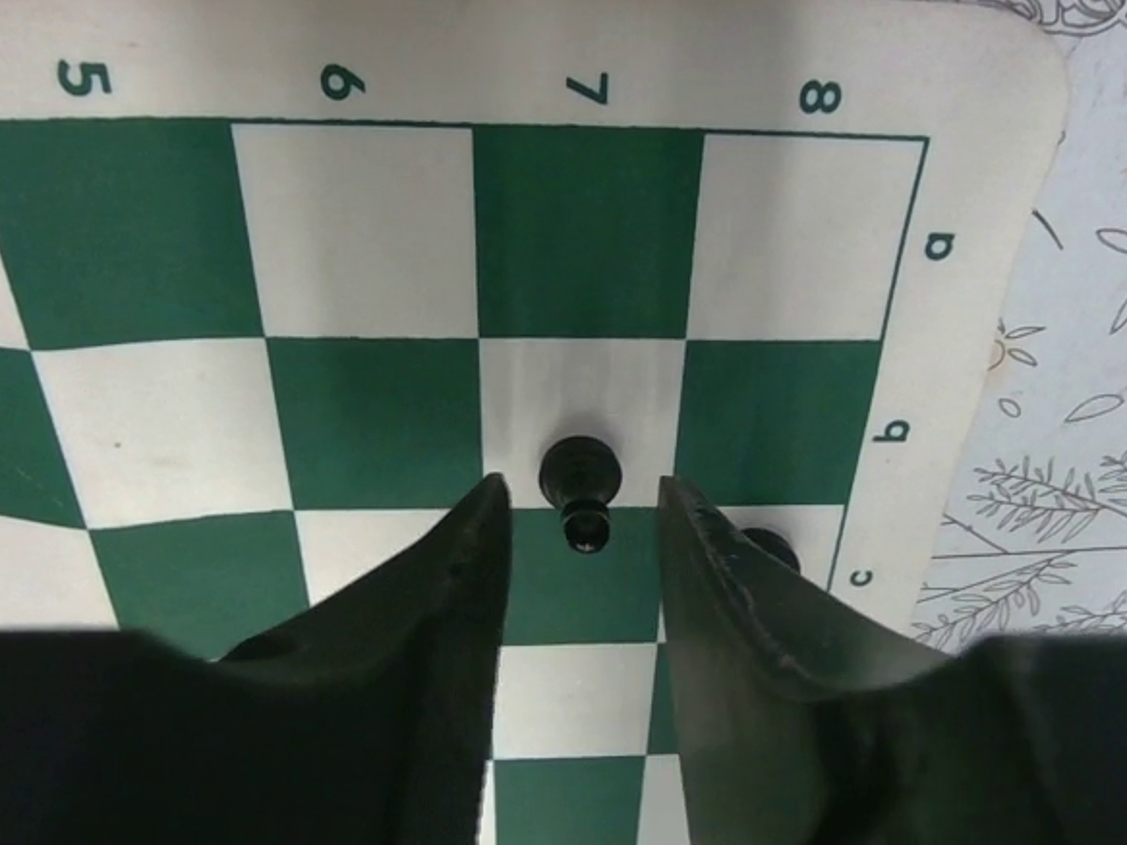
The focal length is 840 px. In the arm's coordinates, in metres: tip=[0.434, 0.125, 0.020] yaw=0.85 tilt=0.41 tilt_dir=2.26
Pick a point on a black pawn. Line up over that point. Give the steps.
Black pawn: at (578, 476)
Going straight down, the gripper lands at: (583, 473)
Error right in the image ≈ -0.002 m
Error up in the image ≈ -0.001 m
Image right, in the arm's axes = (cos(yaw), sin(yaw)) = (cos(0.85), sin(0.85)) = (0.660, 0.751)
Image up, in the arm's axes = (-sin(yaw), cos(yaw)) = (-0.751, 0.660)
Move = error right · image right + error up · image up = -0.002 · (0.660, 0.751) + (-0.001) · (-0.751, 0.660) = (-0.001, -0.002) m
New position = tip + move = (0.434, 0.125) + (-0.001, -0.002) = (0.433, 0.123) m
Distance to move = √((-0.001)² + (-0.002)²) = 0.002 m
Lined up before the move (within 0.02 m)? 0.002 < 0.02, so yes
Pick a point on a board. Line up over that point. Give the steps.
Board: at (236, 246)
Going straight down, the gripper lands at: (583, 473)
Error right in the image ≈ -0.057 m
Error up in the image ≈ 0.043 m
Image right, in the arm's axes = (cos(yaw), sin(yaw)) = (cos(0.85), sin(0.85)) = (0.660, 0.751)
Image up, in the arm's axes = (-sin(yaw), cos(yaw)) = (-0.751, 0.660)
Move = error right · image right + error up · image up = -0.057 · (0.660, 0.751) + 0.043 · (-0.751, 0.660) = (-0.070, -0.014) m
New position = tip + move = (0.434, 0.125) + (-0.070, -0.014) = (0.364, 0.111) m
Distance to move = √((-0.070)² + (-0.014)²) = 0.071 m
Lined up before the move (within 0.02 m)? 0.071 ≥ 0.02, so no
